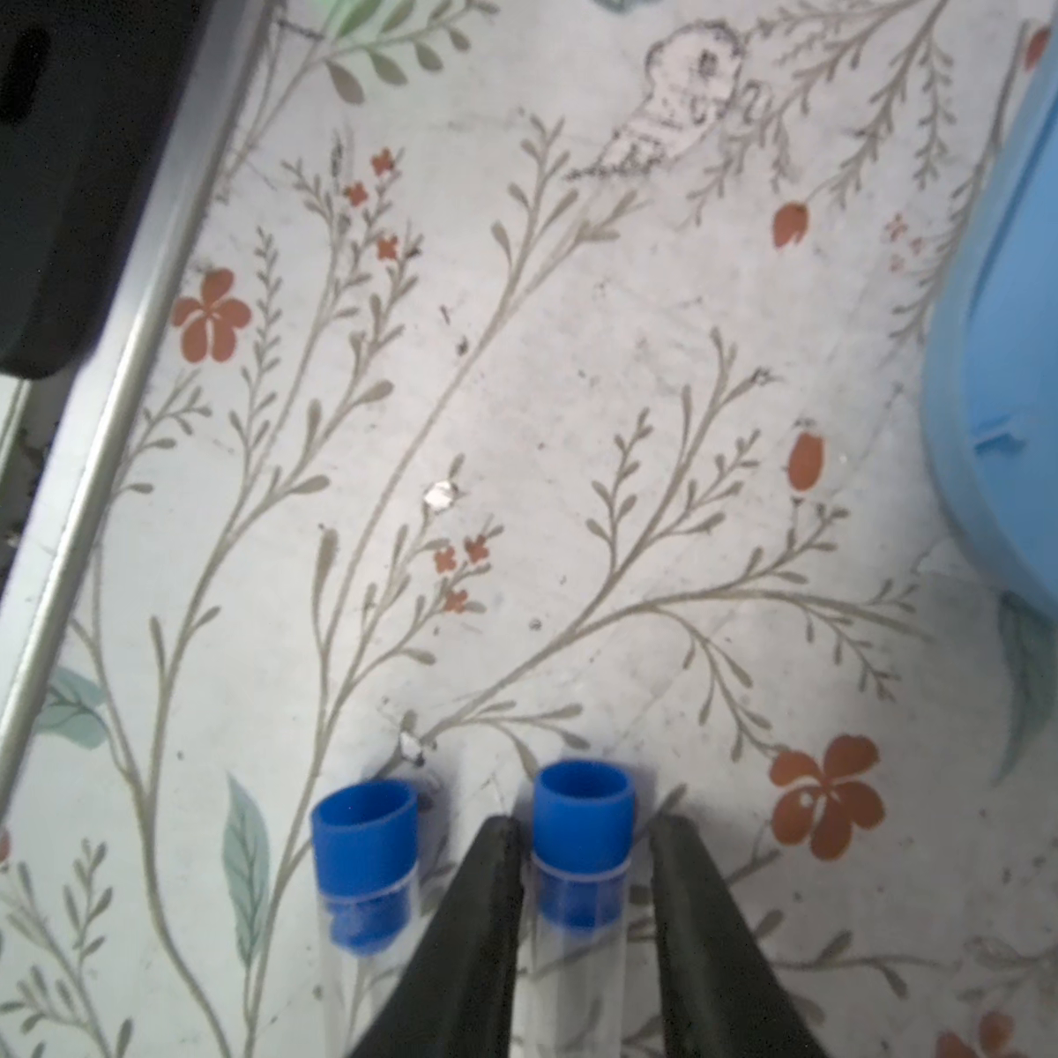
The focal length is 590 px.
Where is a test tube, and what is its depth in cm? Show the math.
Position in the image: (584, 791)
Endpoints: (534, 908), (623, 911)
Apparent size = √((623 − 534)² + (911 − 908)²) = 89 px
Real size ≈ 1.4 cm
Distance = focal length × real size ÷ apparent size = 590 × 1.4 ÷ 89 = 9.3 cm
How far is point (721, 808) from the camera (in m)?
0.097
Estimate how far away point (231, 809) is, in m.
0.104
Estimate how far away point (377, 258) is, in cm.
10.2
